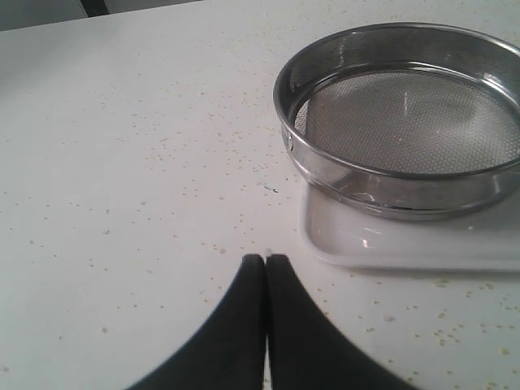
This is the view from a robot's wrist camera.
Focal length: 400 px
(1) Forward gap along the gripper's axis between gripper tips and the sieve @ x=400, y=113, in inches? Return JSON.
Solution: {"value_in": 9.5}
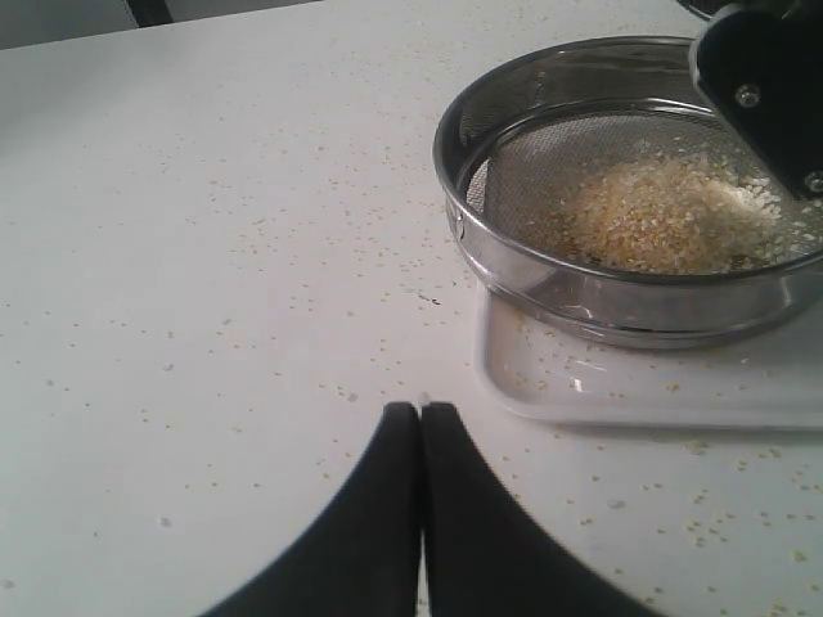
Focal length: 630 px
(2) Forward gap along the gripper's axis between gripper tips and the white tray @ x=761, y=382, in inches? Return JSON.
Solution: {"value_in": 5.2}
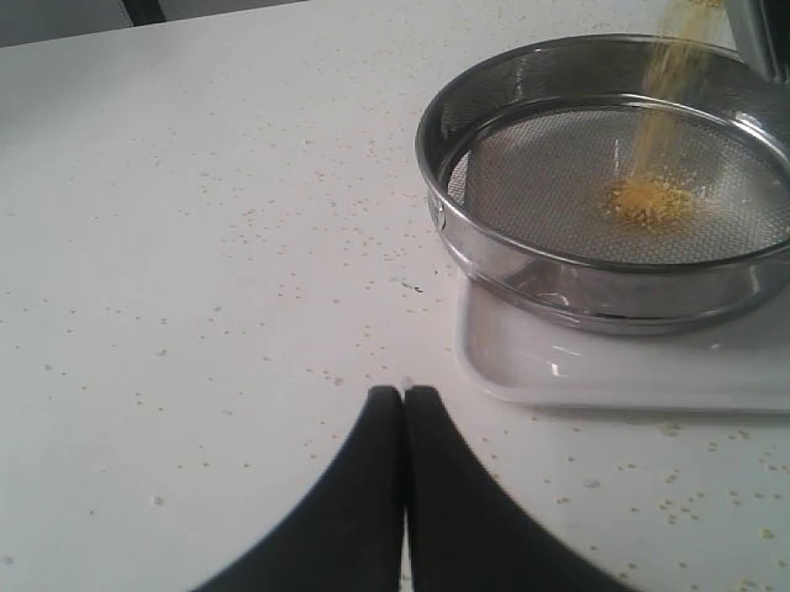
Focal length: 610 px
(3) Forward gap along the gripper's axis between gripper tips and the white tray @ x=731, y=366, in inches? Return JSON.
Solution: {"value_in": 5.2}
